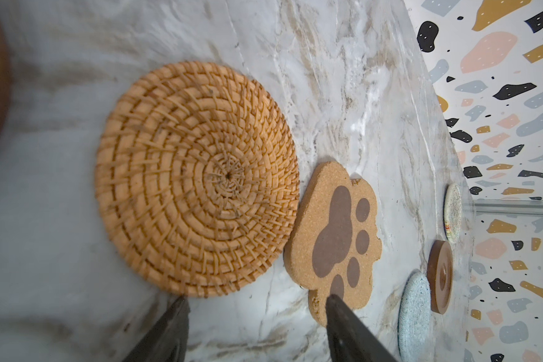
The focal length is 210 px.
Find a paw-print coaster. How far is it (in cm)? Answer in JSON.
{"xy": [332, 252], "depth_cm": 16.0}
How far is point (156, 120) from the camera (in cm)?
8.6
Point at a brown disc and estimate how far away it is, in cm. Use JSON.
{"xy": [440, 255], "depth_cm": 33.1}
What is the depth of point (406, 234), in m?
0.270
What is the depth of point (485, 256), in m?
0.592
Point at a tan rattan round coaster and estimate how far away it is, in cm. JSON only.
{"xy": [198, 175], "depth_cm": 9.7}
